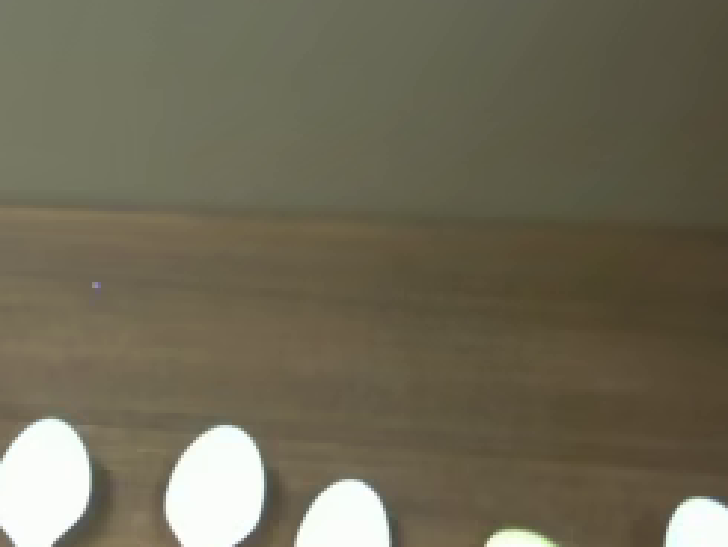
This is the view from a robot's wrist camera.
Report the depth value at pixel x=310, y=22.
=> about 58.3 centimetres
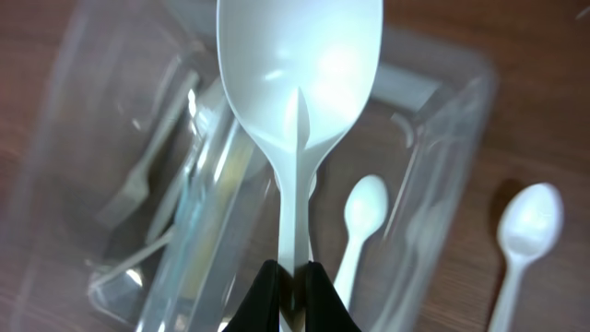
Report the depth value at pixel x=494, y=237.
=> about 24.2 centimetres
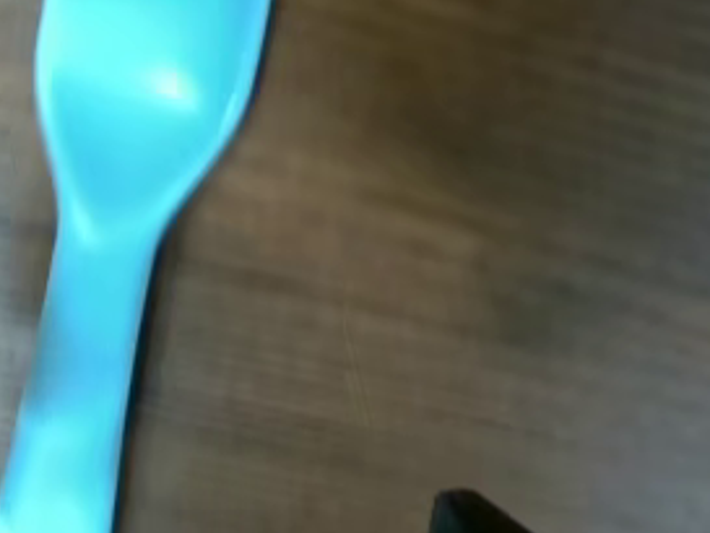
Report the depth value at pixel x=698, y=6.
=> about 10.4 centimetres
